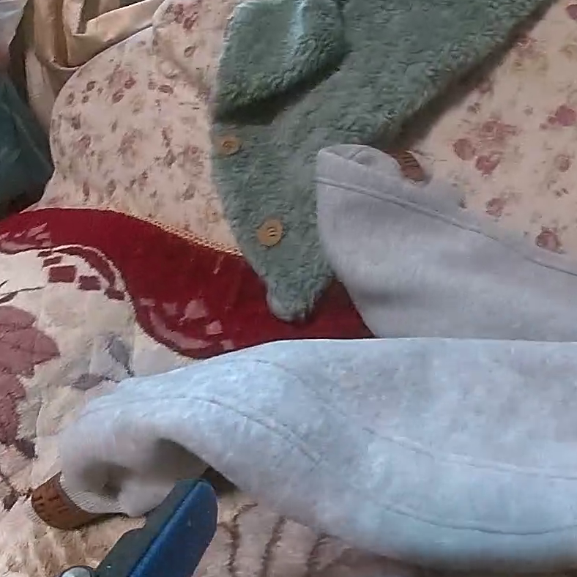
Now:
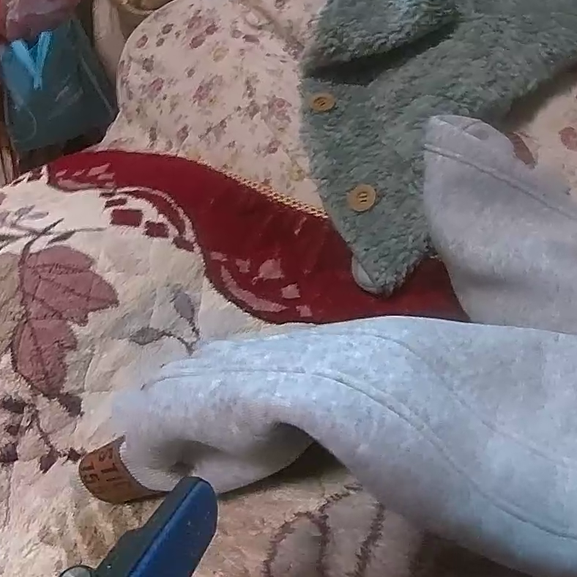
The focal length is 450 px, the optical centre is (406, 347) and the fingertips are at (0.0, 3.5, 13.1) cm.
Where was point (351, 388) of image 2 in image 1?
[221, 407]
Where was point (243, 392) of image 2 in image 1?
[135, 417]
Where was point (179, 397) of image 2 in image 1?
[94, 427]
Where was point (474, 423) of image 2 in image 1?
[354, 430]
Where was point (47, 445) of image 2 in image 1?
[8, 486]
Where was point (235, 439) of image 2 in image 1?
[134, 457]
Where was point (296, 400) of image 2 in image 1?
[172, 419]
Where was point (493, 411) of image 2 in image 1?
[373, 417]
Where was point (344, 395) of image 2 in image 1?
[213, 413]
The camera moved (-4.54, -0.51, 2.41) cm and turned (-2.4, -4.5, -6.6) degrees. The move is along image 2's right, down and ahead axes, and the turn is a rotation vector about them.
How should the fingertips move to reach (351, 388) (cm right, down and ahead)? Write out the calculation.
Match in image 1: (221, 407)
Lens distortion: too large to triangulate
Depth ≈ 15.8 cm
Right of the camera = (x − centre x) × depth ÷ focal length = (351 − 406) × 15.8 ÷ 450 = -1.9 cm
Down from the camera = (y − centre y) × depth ÷ focal length = (388 − 347) × 15.8 ÷ 450 = 1.4 cm
Offset = (right, down, depth) − fingertips = (-1.9, 1.4, 15.8) − (0.0, 3.5, 13.1) = (-1.9, -2.1, 2.7) cm
If I closed now, would that point be between the fingertips? no
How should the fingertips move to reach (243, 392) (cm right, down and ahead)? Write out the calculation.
Match in image 1: (135, 417)
Lens distortion: too large to triangulate
Depth ≈ 14.2 cm
Right of the camera ≈ -5.4 cm
Down from the camera ≈ 1.5 cm
Offset = (right, down, depth) − fingertips = (-5.4, 1.5, 14.2) − (0.0, 3.5, 13.1) = (-5.4, -2.0, 1.1) cm
If I closed now, would that point be between the fingertips? no
